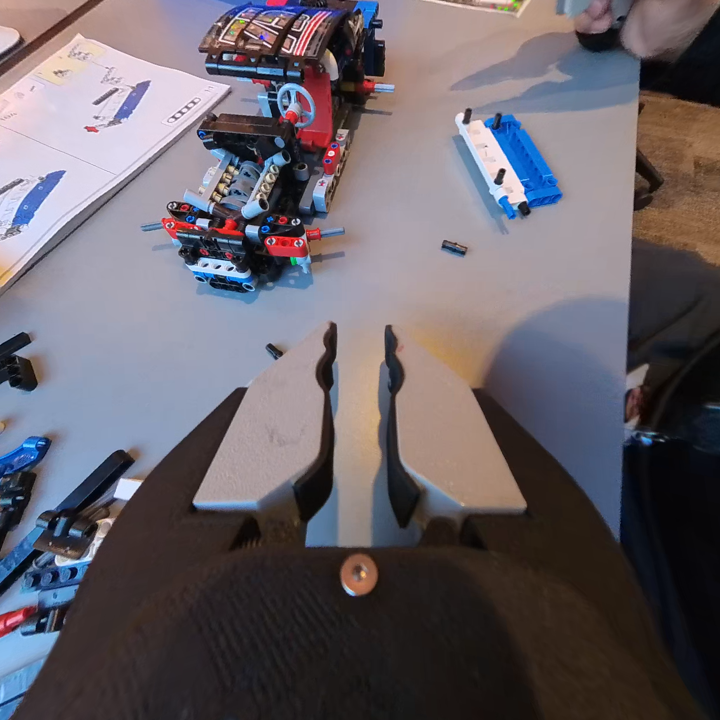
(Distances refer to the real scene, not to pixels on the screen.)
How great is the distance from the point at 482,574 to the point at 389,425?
0.126 ft

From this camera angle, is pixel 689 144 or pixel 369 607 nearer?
pixel 369 607

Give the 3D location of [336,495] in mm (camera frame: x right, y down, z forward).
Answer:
(-11, 65, 151)

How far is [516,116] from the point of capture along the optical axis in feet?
0.818

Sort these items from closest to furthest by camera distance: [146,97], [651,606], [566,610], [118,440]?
[566,610] < [118,440] < [651,606] < [146,97]

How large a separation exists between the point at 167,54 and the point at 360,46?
23.4 cm

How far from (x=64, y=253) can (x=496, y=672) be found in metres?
0.306

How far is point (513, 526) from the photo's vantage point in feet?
0.198

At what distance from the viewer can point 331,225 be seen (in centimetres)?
21.6

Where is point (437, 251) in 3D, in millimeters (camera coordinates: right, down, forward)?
(51, -71, 203)

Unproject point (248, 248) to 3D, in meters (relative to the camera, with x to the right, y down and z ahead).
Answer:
(-0.062, -0.062, 0.174)

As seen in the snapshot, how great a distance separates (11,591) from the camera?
14.2 cm

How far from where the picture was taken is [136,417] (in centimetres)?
17.0

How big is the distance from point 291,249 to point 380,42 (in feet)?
0.695

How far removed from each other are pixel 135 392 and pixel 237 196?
127 millimetres

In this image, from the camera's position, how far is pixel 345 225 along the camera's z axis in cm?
21.6

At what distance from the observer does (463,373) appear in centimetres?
17.1

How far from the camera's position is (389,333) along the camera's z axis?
12.3cm

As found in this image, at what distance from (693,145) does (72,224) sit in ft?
6.135

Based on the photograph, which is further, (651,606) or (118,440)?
(651,606)

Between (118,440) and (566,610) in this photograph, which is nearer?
(566,610)

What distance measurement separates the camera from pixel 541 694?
3.9cm

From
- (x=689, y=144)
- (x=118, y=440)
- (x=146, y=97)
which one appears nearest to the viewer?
(x=118, y=440)
